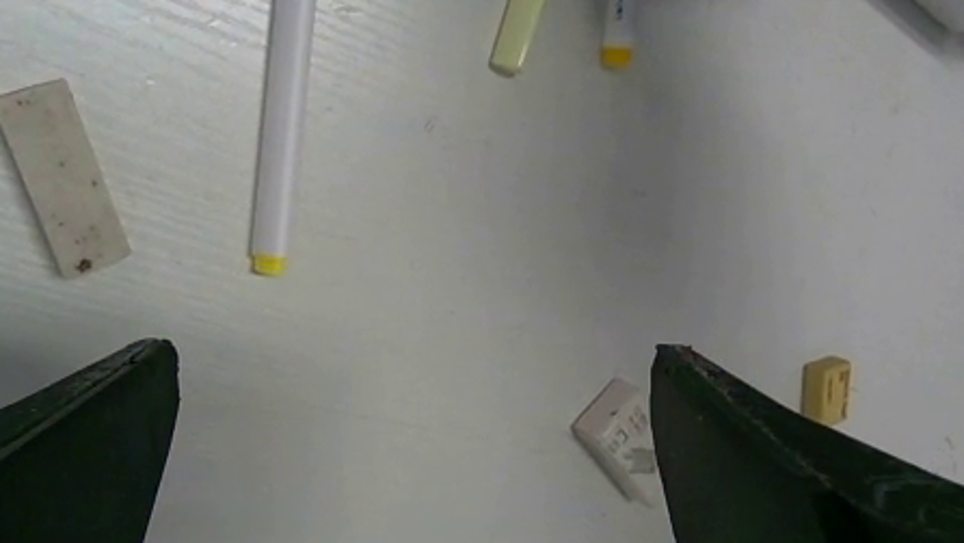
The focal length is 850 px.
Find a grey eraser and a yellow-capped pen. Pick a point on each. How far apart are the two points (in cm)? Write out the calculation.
Grey eraser: at (61, 176), depth ≈ 23.7 cm
Yellow-capped pen: at (284, 74), depth ≈ 27.1 cm
Difference across the image ≈ 6.7 cm
Depth difference = 27.1 - 23.7 = 3.4 cm
Straight-line distance = sqrt(difference across the image^2 + depth difference^2) = sqrt(6.7^2 + 3.4^2) = 7.5 cm
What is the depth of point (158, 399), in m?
0.141
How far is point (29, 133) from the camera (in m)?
0.231
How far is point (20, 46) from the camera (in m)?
0.235
